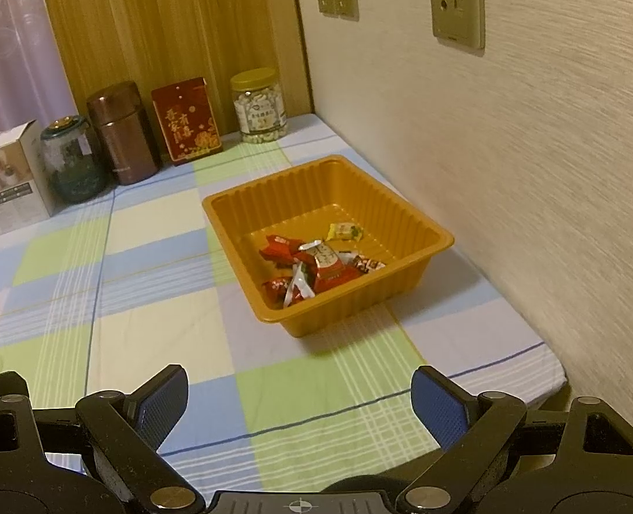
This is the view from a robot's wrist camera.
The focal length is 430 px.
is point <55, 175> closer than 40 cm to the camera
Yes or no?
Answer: no
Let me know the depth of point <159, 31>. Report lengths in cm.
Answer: It's about 76.0 cm away.
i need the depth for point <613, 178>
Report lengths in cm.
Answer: Maybe 26.1 cm.
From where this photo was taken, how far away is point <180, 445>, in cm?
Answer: 35.6 cm.
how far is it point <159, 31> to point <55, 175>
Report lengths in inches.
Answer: approx 14.1 in
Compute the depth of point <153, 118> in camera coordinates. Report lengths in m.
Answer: 0.834 m or so.
